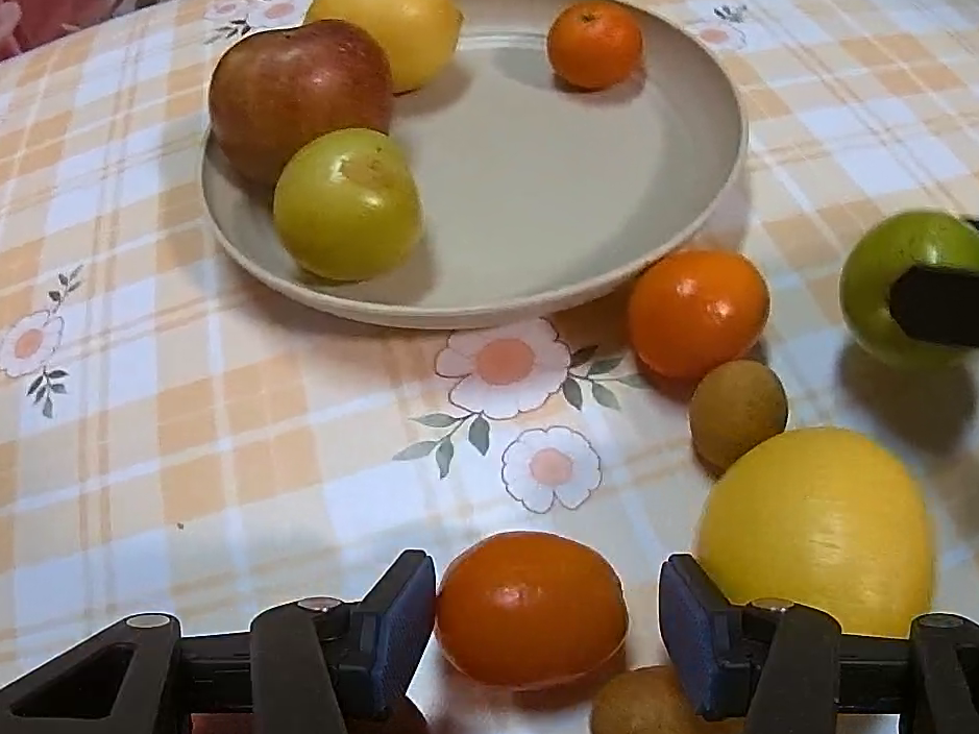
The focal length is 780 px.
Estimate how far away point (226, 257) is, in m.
0.26
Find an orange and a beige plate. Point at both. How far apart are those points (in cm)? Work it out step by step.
Orange: pixel (695, 314), depth ~ 20.7 cm
Beige plate: pixel (561, 221), depth ~ 26.2 cm
Difference across the image ~ 5.0 cm
Depth difference = 26.2 - 20.7 = 5.5 cm
Distance = sqrt(difference across the image**2 + depth difference**2) = sqrt(5.0**2 + 5.5**2) = 7.4 cm
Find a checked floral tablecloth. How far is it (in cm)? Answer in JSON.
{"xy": [37, 412], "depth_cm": 22.8}
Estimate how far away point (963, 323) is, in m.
0.16
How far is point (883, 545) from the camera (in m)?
0.14
